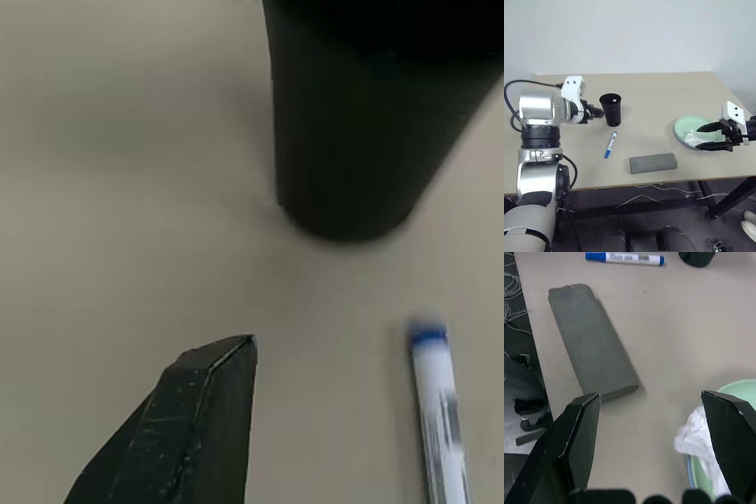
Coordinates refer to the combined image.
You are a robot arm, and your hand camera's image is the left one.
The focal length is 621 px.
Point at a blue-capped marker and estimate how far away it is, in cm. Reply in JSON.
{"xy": [445, 479], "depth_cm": 21.9}
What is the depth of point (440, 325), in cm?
24.1
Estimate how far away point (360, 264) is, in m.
0.26
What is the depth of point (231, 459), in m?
0.08
